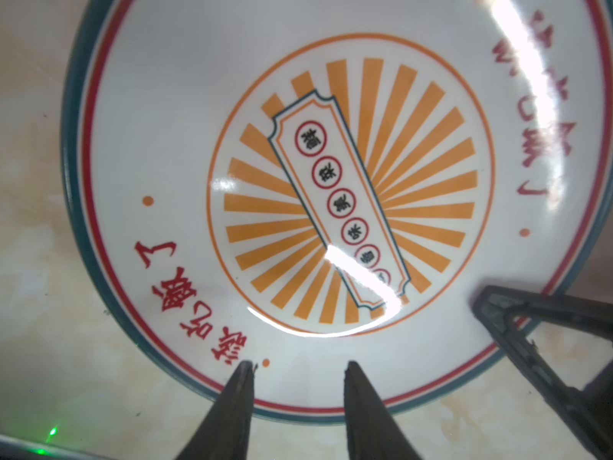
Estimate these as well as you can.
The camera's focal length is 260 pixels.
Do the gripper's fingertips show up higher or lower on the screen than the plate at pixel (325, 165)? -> Lower
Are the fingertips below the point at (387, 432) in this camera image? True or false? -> False
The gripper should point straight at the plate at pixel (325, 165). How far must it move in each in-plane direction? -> 1.1 centimeters to the right, 6.3 centimeters up
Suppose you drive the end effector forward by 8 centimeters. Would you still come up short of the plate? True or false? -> False
